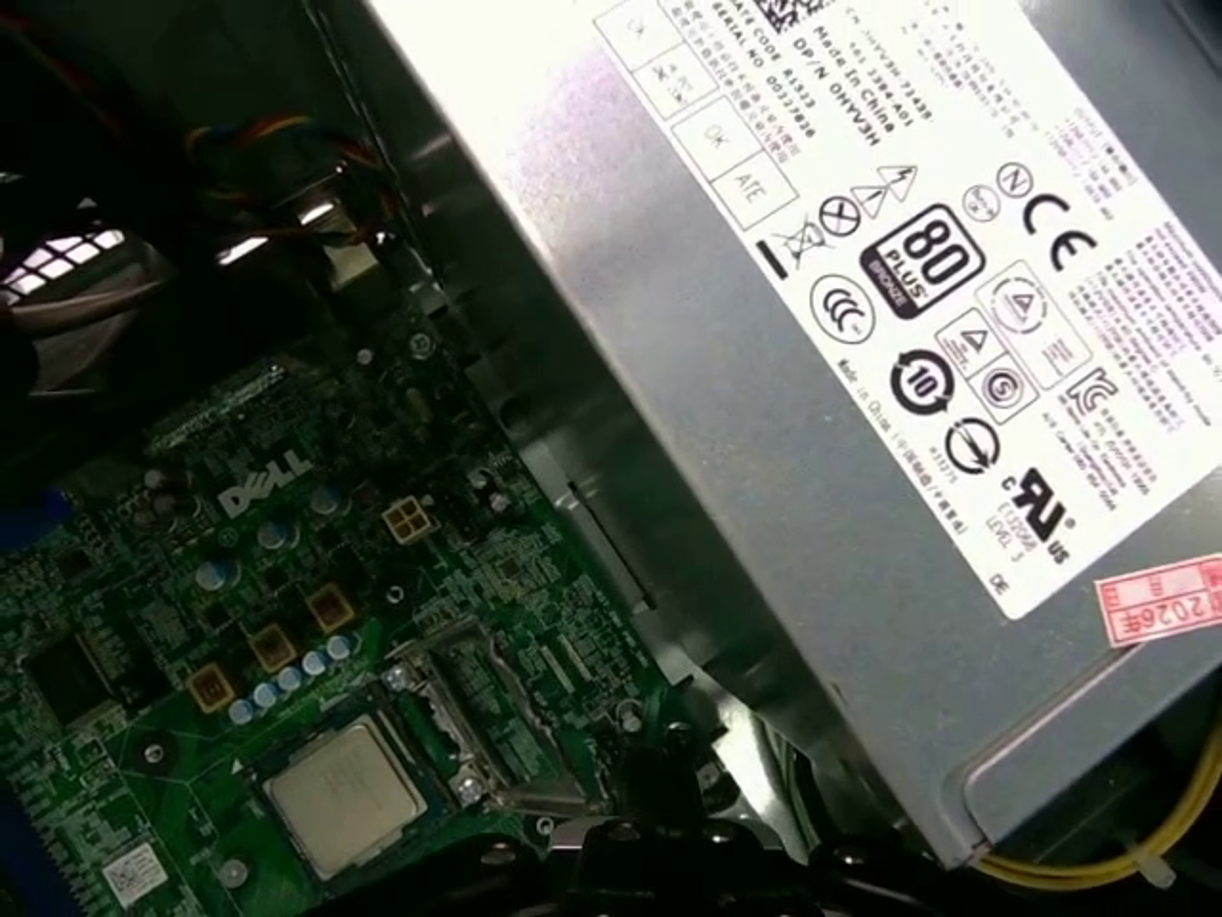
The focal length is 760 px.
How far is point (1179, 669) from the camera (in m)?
0.076
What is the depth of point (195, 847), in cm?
19.8
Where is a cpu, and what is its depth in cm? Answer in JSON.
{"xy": [344, 797], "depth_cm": 19.7}
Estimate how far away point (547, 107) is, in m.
0.079
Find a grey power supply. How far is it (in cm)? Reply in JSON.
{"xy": [841, 384], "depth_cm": 7.7}
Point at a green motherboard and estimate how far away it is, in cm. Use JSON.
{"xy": [172, 629], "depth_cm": 20.4}
